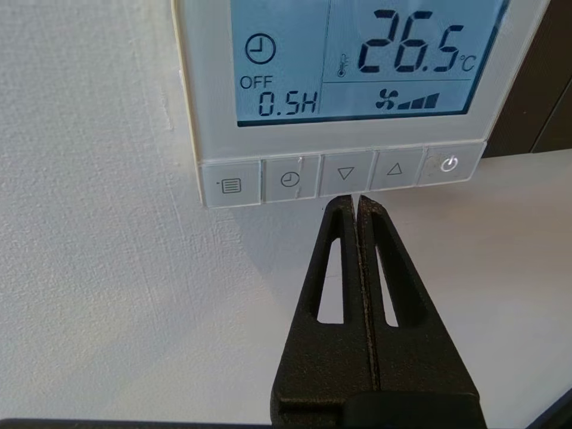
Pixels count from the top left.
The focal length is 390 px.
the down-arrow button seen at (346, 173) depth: 110 mm.
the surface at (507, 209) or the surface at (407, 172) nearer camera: The surface at (407, 172).
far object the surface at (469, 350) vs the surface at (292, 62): The surface at (469, 350).
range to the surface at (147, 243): 135 mm.
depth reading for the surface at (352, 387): 68 mm.
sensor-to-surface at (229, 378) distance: 211 mm.
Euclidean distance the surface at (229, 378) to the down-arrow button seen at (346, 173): 149 mm.
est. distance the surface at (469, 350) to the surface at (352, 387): 252 mm.
